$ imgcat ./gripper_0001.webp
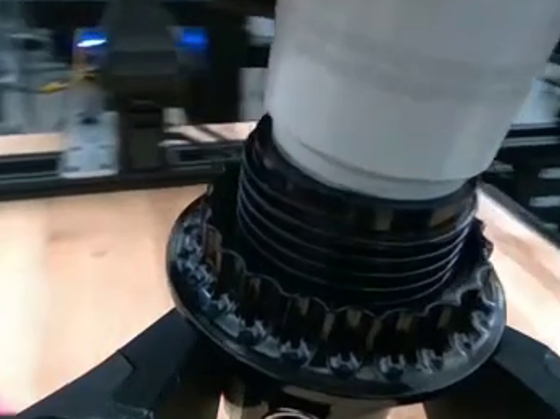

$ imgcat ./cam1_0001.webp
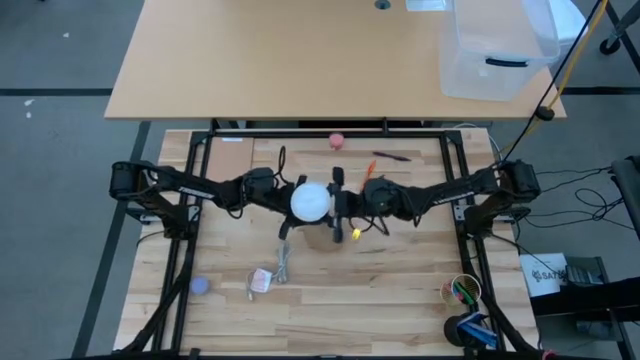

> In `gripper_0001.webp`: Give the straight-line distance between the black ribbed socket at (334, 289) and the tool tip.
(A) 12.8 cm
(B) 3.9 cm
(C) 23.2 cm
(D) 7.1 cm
B
